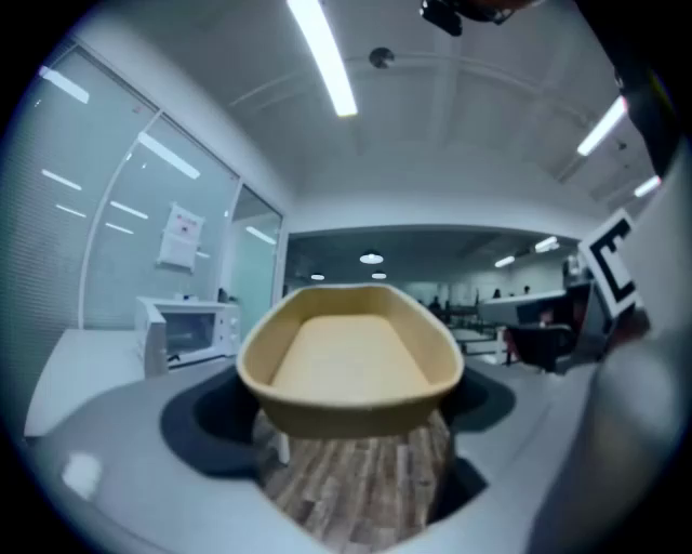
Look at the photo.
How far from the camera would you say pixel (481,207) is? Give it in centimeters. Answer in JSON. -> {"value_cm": 180}
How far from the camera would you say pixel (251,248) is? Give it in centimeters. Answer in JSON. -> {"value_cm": 226}
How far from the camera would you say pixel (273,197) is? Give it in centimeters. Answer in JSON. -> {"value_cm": 206}
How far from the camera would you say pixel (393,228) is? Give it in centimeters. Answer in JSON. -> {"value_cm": 214}
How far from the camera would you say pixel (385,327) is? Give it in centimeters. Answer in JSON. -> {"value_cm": 14}
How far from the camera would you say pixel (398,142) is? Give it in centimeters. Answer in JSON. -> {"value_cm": 227}
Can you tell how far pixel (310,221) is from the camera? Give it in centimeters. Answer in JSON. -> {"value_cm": 240}
